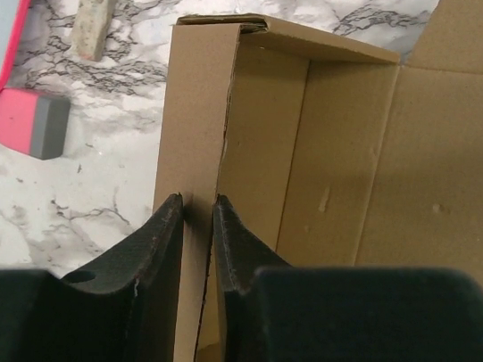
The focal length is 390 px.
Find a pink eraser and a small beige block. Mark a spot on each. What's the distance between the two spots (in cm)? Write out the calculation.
Pink eraser: pixel (29, 122), depth ≈ 25.7 cm
Small beige block: pixel (96, 2), depth ≈ 24.3 cm
Difference in the image plane ≈ 9.0 cm
Depth difference = 25.7 − 24.3 = 1.4 cm
Distance = √(difference in the image plane² + depth difference²) = √(9.0² + 1.4²) = 9.1 cm
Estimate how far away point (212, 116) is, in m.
0.132
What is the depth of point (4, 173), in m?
0.297
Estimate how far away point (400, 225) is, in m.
0.182
